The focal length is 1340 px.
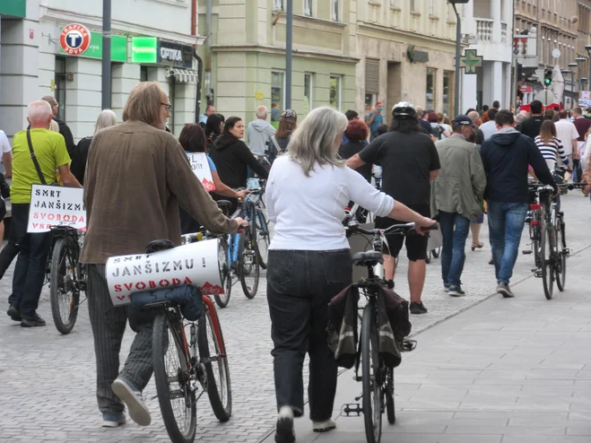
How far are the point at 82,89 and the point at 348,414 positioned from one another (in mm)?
21013

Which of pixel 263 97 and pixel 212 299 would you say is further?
pixel 263 97

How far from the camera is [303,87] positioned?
1547 inches

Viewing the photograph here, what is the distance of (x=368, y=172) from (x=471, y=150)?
148 inches

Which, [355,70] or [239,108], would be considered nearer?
[239,108]

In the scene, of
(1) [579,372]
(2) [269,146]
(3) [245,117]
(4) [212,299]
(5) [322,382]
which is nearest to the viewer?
(5) [322,382]

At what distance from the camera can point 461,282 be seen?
13.9 meters

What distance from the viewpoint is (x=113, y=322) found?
705 cm

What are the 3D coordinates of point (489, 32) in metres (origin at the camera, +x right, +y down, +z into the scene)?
(9.07, -8.84, 62.57)

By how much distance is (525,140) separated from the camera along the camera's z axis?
1295 centimetres

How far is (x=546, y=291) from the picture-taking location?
1285 centimetres

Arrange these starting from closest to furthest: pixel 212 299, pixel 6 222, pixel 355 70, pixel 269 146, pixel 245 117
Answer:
pixel 212 299 < pixel 6 222 < pixel 269 146 < pixel 245 117 < pixel 355 70

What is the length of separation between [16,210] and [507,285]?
485 centimetres

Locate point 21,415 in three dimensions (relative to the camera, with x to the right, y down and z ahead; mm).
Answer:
(-1529, 1085, 7468)

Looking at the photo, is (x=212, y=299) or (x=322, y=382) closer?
(x=322, y=382)

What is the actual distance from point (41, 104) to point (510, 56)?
55.9 metres

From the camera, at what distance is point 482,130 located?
24720 mm

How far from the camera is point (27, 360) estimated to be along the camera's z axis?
9.40 metres

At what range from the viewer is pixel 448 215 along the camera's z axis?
13071 millimetres

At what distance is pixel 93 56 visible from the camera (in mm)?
27249

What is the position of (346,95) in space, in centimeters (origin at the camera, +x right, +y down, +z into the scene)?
(162, -401, 4247)

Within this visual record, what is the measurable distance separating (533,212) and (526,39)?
47845 millimetres

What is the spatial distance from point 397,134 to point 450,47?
43405mm
